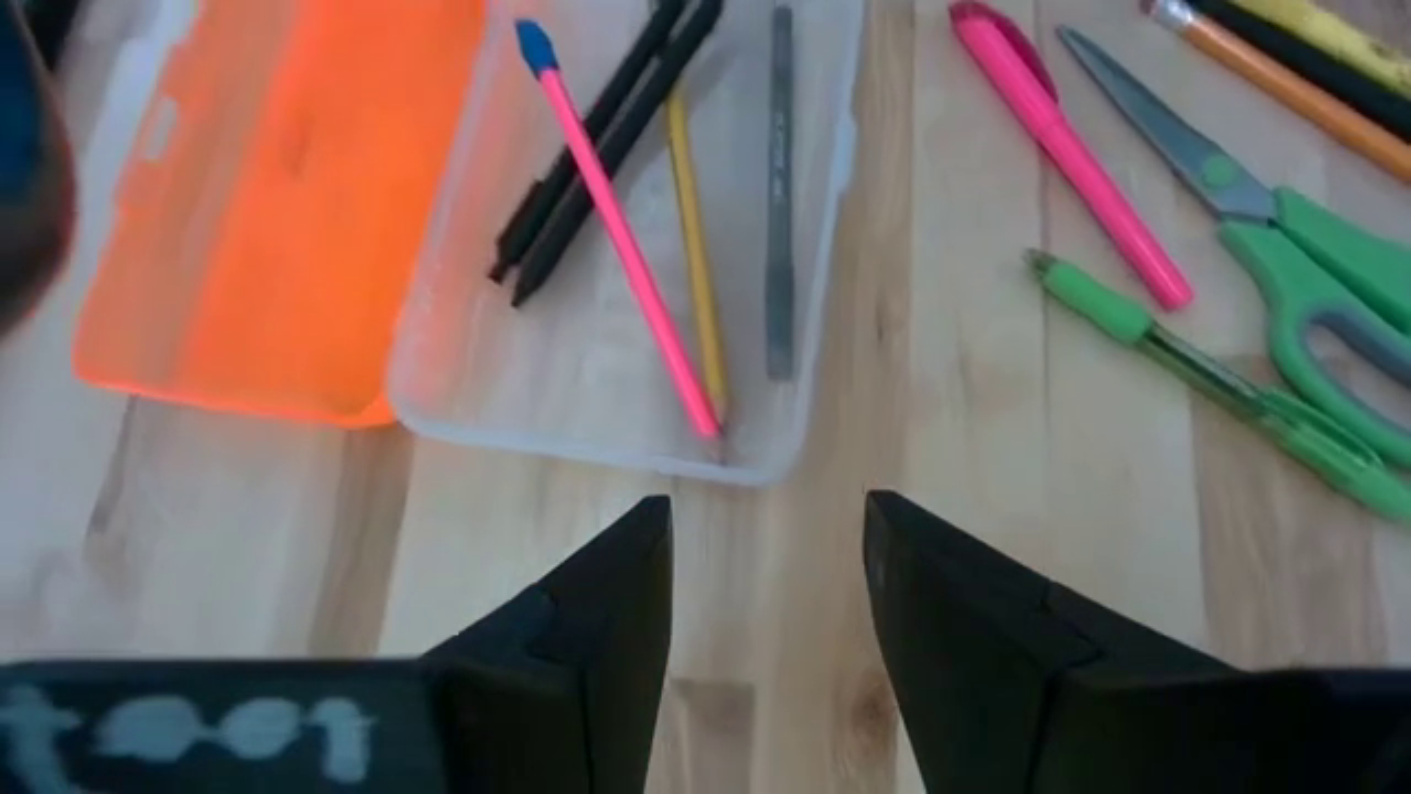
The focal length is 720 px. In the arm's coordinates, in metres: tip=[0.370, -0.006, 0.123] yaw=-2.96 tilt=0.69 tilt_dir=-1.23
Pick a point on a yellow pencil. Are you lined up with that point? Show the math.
Yellow pencil: pixel (697, 263)
Going straight down, the gripper lands at: (798, 594)
Gap right in the picture: about -0.030 m
Gap up in the picture: about 0.113 m
Picture right, in the arm's axes = (cos(yaw), sin(yaw)) = (cos(-2.96), sin(-2.96)) = (-0.984, -0.181)
Picture up, in the arm's axes = (-sin(yaw), cos(yaw)) = (0.181, -0.984)
Move = gap right * picture right + gap up * picture up = -0.030 * (-0.984, -0.181) + 0.113 * (0.181, -0.984) = (0.050, -0.106) m
Target = tip + move = (0.370, -0.006) + (0.050, -0.106) = (0.420, -0.112) m
Distance to move = sqrt(0.050^2 + (-0.106)^2) = 0.117 m
Lined up (within 0.02 m)? 0.117 >= 0.02, so no
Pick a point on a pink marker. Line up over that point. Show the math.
Pink marker: pixel (536, 47)
Going straight down, the gripper lands at: (798, 594)
Gap right in the picture: about -0.085 m
Gap up in the picture: about 0.191 m
Picture right, in the arm's axes = (cos(yaw), sin(yaw)) = (cos(-2.96), sin(-2.96)) = (-0.984, -0.181)
Picture up, in the arm's axes = (-sin(yaw), cos(yaw)) = (0.181, -0.984)
Move = gap right * picture right + gap up * picture up = -0.085 * (-0.984, -0.181) + 0.191 * (0.181, -0.984) = (0.118, -0.173) m
Target = tip + move = (0.370, -0.006) + (0.118, -0.173) = (0.488, -0.179) m
Distance to move = sqrt(0.118^2 + (-0.173)^2) = 0.209 m
Lined up before moving (within 0.02 m)? 0.209 >= 0.02, so no
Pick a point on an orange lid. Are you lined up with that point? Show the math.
Orange lid: pixel (276, 195)
Going straight down, the gripper lands at: (798, 594)
Gap right in the picture: about -0.208 m
Gap up in the picture: about 0.162 m
Picture right, in the arm's axes = (cos(yaw), sin(yaw)) = (cos(-2.96), sin(-2.96)) = (-0.984, -0.181)
Picture up, in the arm's axes = (-sin(yaw), cos(yaw)) = (0.181, -0.984)
Move = gap right * picture right + gap up * picture up = -0.208 * (-0.984, -0.181) + 0.162 * (0.181, -0.984) = (0.234, -0.122) m
Target = tip + move = (0.370, -0.006) + (0.234, -0.122) = (0.604, -0.128) m
Distance to move = sqrt(0.234^2 + (-0.122)^2) = 0.264 m
Lined up (within 0.02 m)? 0.264 >= 0.02, so no
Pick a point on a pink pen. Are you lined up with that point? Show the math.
Pink pen: pixel (993, 36)
Going straight down, the gripper lands at: (798, 594)
Gap right in the picture: about 0.080 m
Gap up in the picture: about 0.193 m
Picture right, in the arm's axes = (cos(yaw), sin(yaw)) = (cos(-2.96), sin(-2.96)) = (-0.984, -0.181)
Picture up, in the arm's axes = (-sin(yaw), cos(yaw)) = (0.181, -0.984)
Move = gap right * picture right + gap up * picture up = 0.080 * (-0.984, -0.181) + 0.193 * (0.181, -0.984) = (-0.044, -0.204) m
Target = tip + move = (0.370, -0.006) + (-0.044, -0.204) = (0.326, -0.210) m
Distance to move = sqrt((-0.044)^2 + (-0.204)^2) = 0.209 m
Lined up (within 0.02 m)? 0.209 >= 0.02, so no
